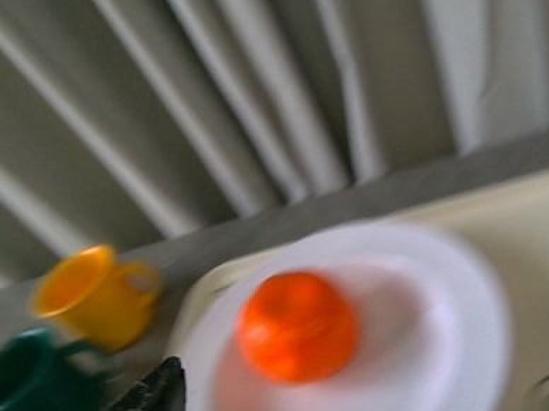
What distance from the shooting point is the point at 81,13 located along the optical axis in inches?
18.79

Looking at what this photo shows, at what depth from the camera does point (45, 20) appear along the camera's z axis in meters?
0.482

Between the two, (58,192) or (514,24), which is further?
(58,192)

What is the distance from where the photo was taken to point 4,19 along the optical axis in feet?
1.523

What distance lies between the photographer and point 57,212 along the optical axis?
1.991 ft

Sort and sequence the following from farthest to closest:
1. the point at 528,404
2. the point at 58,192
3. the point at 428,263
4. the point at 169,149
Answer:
the point at 58,192 > the point at 169,149 > the point at 428,263 > the point at 528,404

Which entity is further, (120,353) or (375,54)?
(120,353)

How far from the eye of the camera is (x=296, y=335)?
330 millimetres

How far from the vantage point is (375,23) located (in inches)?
17.03

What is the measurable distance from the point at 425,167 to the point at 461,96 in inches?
3.53

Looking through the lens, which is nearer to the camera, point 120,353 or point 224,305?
point 224,305

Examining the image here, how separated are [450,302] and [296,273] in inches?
3.92

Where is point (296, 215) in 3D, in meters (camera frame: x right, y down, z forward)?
(0.022, 0.010, 0.544)

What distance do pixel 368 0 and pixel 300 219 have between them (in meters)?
0.204

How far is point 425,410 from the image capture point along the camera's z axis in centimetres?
31.0

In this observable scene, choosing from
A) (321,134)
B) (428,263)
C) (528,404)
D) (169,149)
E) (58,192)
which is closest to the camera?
(528,404)

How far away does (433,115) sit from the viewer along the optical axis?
47.0 centimetres

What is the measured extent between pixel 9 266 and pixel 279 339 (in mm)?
451

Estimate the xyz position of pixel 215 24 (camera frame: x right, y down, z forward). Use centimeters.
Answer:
(-4.2, -13.3, 43.5)

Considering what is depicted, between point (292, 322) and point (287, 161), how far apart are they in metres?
0.205

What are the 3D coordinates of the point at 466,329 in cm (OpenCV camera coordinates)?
(11.3, 7.3, 31.8)

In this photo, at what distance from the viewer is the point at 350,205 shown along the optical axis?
0.518 metres

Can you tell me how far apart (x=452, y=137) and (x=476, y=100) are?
5.3 cm
